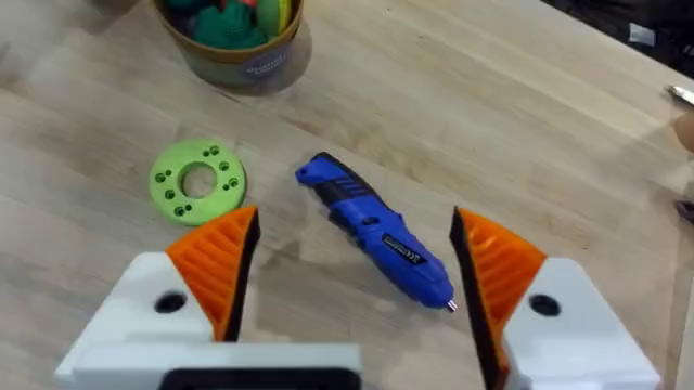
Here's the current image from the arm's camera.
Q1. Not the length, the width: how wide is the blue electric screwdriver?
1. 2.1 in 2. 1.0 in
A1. 1. 2.1 in

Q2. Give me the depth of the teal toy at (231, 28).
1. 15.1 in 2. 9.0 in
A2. 1. 15.1 in

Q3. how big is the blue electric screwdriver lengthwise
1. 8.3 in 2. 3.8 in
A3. 1. 8.3 in

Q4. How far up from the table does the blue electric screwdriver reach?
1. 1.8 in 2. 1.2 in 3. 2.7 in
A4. 1. 1.8 in

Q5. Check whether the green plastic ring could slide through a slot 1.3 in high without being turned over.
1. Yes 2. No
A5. 1. Yes

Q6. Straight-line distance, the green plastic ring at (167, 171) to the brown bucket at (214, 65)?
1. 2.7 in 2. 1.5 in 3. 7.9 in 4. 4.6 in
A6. 4. 4.6 in

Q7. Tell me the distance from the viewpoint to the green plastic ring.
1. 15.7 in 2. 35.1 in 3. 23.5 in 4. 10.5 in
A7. 1. 15.7 in

